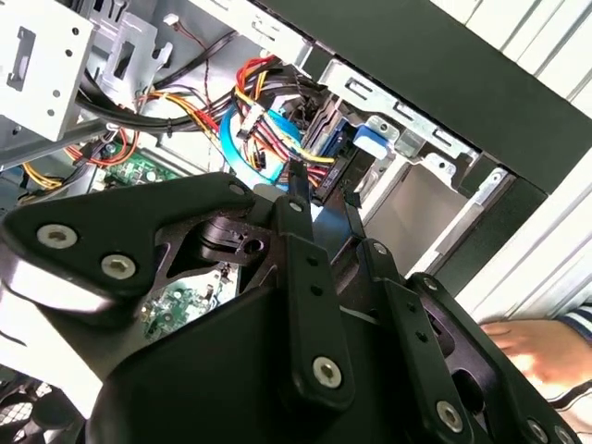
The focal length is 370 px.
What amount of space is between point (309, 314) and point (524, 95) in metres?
0.146

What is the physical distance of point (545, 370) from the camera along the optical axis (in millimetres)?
372

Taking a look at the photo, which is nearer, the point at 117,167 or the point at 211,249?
the point at 211,249

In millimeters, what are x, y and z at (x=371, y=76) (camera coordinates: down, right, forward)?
(-63, 34, 160)

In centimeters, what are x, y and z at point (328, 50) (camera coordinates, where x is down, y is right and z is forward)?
(-7.2, 1.5, 15.5)

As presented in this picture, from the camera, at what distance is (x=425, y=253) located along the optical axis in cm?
19.6

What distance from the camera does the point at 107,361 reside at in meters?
0.063

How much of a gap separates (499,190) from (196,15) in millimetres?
265

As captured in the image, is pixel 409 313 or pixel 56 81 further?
pixel 56 81

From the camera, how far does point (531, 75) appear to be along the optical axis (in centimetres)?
15.4

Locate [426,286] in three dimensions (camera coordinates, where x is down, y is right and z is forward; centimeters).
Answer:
(2.2, 4.3, 12.0)

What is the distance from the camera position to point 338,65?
0.521 feet

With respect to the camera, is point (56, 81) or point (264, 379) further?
point (56, 81)

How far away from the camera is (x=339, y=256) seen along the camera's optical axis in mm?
137

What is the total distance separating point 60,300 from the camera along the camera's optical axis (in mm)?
64

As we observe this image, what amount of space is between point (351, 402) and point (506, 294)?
40.5 cm

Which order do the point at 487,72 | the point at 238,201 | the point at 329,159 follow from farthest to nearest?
the point at 329,159, the point at 487,72, the point at 238,201

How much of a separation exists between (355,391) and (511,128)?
0.476 ft

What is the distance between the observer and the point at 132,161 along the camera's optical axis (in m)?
0.335

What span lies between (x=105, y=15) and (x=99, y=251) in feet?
0.994

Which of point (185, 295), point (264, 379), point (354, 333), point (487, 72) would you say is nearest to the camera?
point (264, 379)

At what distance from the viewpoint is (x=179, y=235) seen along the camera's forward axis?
0.097 meters

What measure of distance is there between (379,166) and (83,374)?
1.032 feet
